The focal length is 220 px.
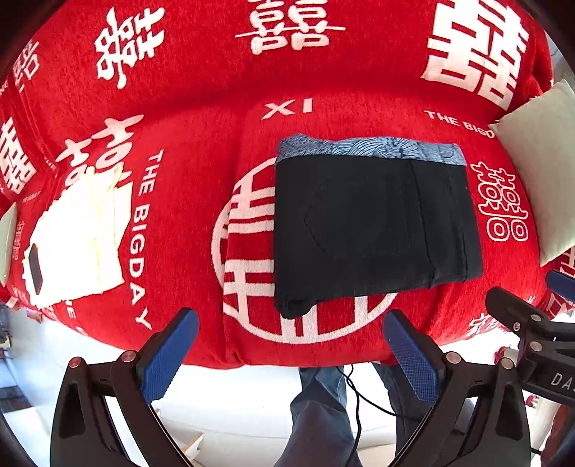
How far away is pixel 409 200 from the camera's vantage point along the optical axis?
235 mm

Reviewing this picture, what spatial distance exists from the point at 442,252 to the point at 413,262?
4.4 cm

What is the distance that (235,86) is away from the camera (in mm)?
372

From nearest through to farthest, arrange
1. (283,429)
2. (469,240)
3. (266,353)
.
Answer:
1. (469,240)
2. (266,353)
3. (283,429)

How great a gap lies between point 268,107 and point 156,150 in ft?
0.846

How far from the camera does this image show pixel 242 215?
1.084 feet

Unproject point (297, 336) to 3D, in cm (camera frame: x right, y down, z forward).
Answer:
(1.6, 13.7, 29.8)

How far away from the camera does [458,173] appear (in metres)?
0.233

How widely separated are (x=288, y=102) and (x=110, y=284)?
499 mm

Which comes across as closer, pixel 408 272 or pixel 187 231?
pixel 408 272

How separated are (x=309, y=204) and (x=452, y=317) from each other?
29.6 centimetres

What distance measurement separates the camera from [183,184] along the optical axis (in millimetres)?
353

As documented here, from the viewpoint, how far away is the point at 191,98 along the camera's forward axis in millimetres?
386

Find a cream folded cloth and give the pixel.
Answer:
(83, 230)

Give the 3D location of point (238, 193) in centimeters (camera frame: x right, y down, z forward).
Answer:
(-8.0, -7.9, 34.5)

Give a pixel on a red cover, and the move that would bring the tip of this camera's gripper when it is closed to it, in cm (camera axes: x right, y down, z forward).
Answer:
[201, 118], offset (-18.8, -30.7, 27.1)

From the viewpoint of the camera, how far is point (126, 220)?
1.074 ft

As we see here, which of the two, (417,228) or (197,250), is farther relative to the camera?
(197,250)

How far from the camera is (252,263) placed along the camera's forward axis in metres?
0.310
